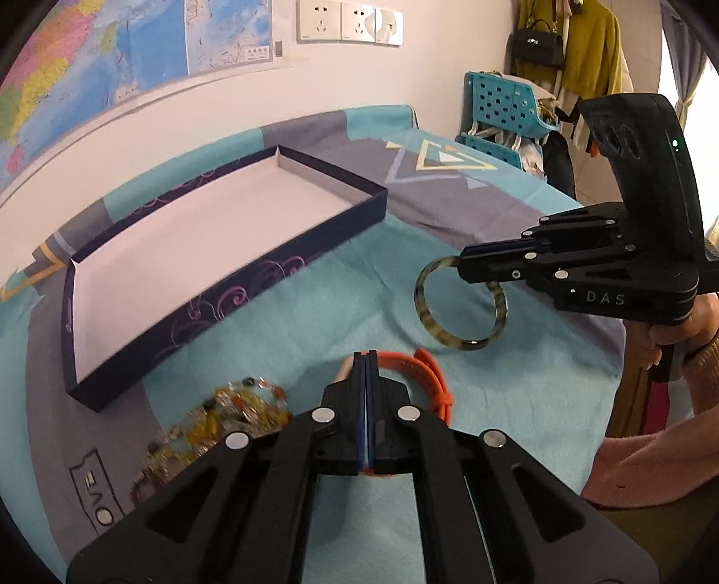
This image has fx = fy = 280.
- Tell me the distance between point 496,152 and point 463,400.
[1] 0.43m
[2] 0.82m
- [2]
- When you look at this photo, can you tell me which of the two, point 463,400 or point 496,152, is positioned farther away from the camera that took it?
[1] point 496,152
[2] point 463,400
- [1]
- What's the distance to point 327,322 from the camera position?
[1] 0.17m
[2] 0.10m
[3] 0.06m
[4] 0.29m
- [1]
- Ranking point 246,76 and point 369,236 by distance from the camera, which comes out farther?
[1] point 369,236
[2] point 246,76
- [2]
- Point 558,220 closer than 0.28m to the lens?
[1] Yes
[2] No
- [1]
